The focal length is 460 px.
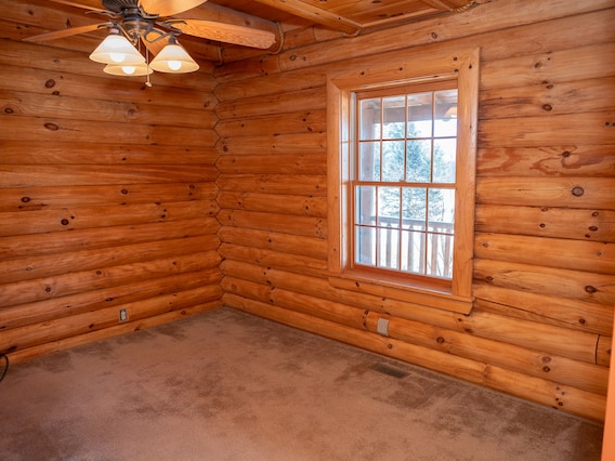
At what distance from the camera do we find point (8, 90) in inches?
147

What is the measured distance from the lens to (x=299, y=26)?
4.17 meters

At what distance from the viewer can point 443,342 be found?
351cm

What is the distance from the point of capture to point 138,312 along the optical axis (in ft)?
15.3

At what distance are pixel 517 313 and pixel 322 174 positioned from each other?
2008 mm

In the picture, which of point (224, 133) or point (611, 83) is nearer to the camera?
point (611, 83)

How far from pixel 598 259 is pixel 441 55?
169 centimetres

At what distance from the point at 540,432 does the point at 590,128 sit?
72.4 inches

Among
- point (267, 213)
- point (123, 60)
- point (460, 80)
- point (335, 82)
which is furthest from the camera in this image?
point (267, 213)

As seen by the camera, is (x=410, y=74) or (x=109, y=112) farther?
(x=109, y=112)

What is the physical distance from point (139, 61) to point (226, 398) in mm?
2247

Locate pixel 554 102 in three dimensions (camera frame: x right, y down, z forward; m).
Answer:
(1.52, -0.79, 2.80)

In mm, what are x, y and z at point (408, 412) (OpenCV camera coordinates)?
(663, 1193, 3016)

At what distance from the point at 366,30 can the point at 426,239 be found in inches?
68.6

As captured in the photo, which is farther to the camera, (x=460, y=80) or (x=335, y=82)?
(x=335, y=82)

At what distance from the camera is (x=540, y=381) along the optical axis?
303 cm

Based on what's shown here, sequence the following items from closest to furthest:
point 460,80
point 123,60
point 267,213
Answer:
1. point 123,60
2. point 460,80
3. point 267,213

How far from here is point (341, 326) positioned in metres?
4.22

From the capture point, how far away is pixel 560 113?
279 centimetres

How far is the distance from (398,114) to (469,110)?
0.71 metres

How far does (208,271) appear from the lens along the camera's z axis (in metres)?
5.24

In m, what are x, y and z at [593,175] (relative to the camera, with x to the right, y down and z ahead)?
(1.70, -0.32, 2.70)

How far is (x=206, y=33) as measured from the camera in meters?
2.50
